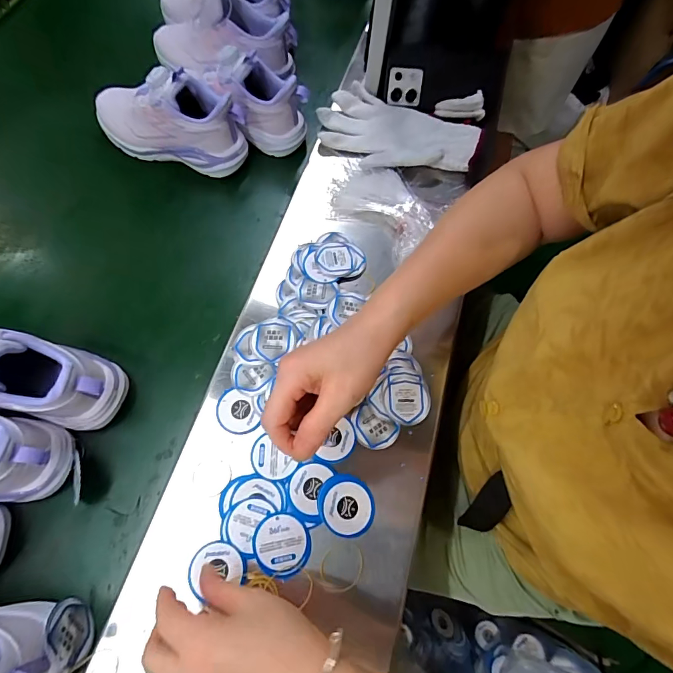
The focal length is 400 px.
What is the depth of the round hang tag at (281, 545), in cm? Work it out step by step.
Edges: (281, 513), (281, 578)
Physical size across the view ≈ 5.9 cm
Size in the image = 578 - 513 = 65 px
Distance from the camera = focal length · physical size / size in the image = 400 · 5.9 / 65 = 36.3 cm
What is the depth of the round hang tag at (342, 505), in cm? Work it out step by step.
Edges: (347, 474), (347, 538)
Physical size across the view ≈ 5.9 cm
Size in the image = 538 - 474 = 64 px
Distance from the camera = focal length · physical size / size in the image = 400 · 5.9 / 64 = 36.9 cm
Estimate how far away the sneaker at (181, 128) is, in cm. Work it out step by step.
Edges: (94, 102), (246, 140)
Physical size across the view ≈ 20.5 cm
Size in the image = √((246 - 94)² + (140 - 102)²) = 157 px
Distance from the camera = focal length · physical size / size in the image = 400 · 20.5 / 157 = 52.2 cm
